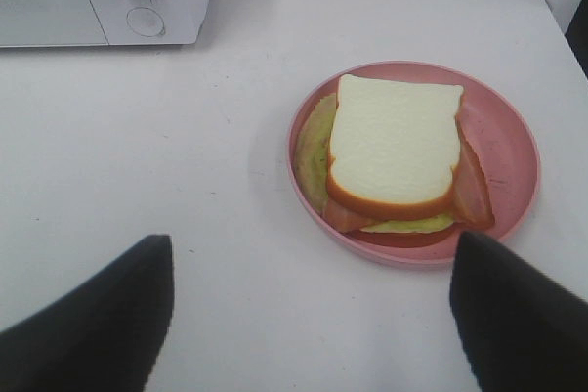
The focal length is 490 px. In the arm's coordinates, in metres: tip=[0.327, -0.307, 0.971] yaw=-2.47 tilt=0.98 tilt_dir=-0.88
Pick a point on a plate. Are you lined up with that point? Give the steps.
Plate: at (503, 135)
Where the gripper would land if lowered vertically: below the image
Offset right in the image ≈ 0.172 m
Offset up in the image ≈ 0.211 m
Image right, in the arm's axes = (cos(yaw), sin(yaw)) = (cos(-2.47), sin(-2.47)) = (-0.783, -0.622)
Image up, in the arm's axes = (-sin(yaw), cos(yaw)) = (0.622, -0.783)
Move = offset right × image right + offset up × image up = 0.172 × (-0.783, -0.622) + 0.211 × (0.622, -0.783) = (-0.003, -0.272) m
New position = tip + move = (0.327, -0.307) + (-0.003, -0.272) = (0.324, -0.579) m
Distance to move = √((-0.003)² + (-0.272)²) = 0.272 m
Lined up (within 0.02 m)? 0.272 ≥ 0.02, so no
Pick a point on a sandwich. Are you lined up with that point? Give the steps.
Sandwich: at (396, 151)
Where the gripper would land if lowered vertically: below the image
Offset right in the image ≈ 0.066 m
Offset up in the image ≈ 0.167 m
Image right, in the arm's axes = (cos(yaw), sin(yaw)) = (cos(-2.47), sin(-2.47)) = (-0.783, -0.622)
Image up, in the arm's axes = (-sin(yaw), cos(yaw)) = (0.622, -0.783)
Move = offset right × image right + offset up × image up = 0.066 × (-0.783, -0.622) + 0.167 × (0.622, -0.783) = (0.052, -0.172) m
New position = tip + move = (0.327, -0.307) + (0.052, -0.172) = (0.379, -0.479) m
Distance to move = √(0.052² + (-0.172)²) = 0.180 m
Lined up (within 0.02 m)? 0.180 ≥ 0.02, so no
